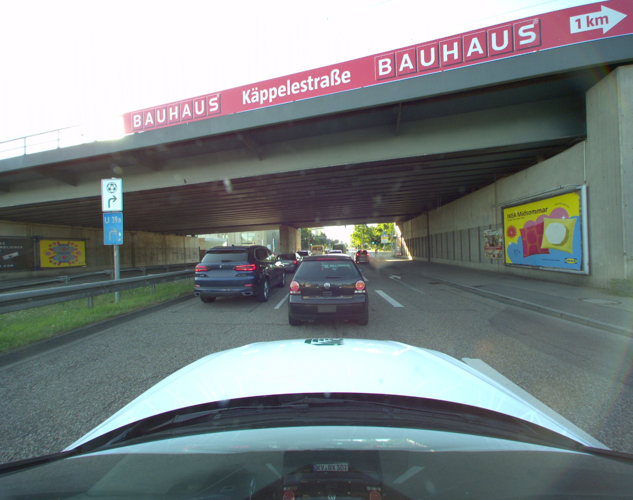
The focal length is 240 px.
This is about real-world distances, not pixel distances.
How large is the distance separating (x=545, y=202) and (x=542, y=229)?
3.28 ft

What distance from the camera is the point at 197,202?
15760mm

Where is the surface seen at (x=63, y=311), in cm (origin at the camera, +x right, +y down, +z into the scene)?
(-622, 150, 572)

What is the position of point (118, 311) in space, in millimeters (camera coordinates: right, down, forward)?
(-4769, 1456, 5589)

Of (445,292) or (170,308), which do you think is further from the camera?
(445,292)

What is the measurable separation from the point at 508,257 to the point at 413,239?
1562 centimetres

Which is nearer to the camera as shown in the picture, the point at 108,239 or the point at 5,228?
the point at 5,228

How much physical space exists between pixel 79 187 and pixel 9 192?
622cm

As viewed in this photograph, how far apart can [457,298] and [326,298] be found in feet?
16.5

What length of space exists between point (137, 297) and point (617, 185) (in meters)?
14.4

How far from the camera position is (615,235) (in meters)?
6.60

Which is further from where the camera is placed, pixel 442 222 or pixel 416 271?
pixel 442 222

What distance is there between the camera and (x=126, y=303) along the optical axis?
21.0 feet

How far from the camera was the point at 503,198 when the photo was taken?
11.2 meters

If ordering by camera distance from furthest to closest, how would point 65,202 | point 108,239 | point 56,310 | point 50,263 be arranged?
point 108,239
point 50,263
point 65,202
point 56,310

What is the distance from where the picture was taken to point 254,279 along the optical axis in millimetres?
6585

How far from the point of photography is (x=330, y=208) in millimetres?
20658

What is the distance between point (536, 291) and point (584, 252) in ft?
7.07

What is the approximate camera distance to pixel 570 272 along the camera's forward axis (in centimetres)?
797

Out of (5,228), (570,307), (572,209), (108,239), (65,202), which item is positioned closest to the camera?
(570,307)

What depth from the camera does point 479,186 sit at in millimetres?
14349

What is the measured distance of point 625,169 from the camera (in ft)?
21.1

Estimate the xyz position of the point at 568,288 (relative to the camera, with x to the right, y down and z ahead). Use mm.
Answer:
(7489, 1195, 7162)
